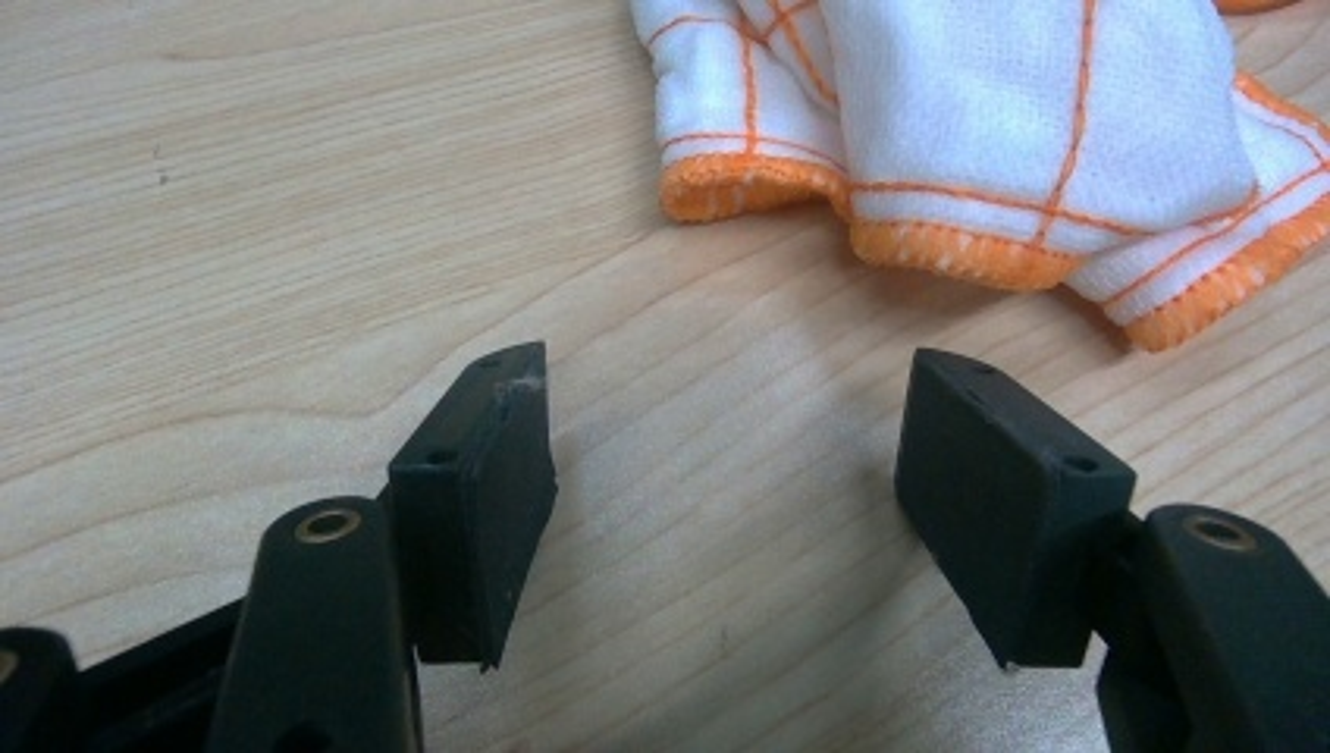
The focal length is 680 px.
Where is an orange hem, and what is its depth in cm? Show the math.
Pixel: (999, 261)
Endpoints: (850, 232), (1069, 275)
Span in the image = √((1069 − 850)² + (275 − 232)²) = 223 px
Actual span ≈ 3.3 cm
Depth = focal length × actual span / span in the image = 680 × 3.3 / 223 = 10.1 cm
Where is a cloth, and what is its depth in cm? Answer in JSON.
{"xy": [1039, 145], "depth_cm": 9.6}
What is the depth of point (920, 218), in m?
0.101
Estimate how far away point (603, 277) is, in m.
0.127
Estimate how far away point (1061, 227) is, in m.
0.098
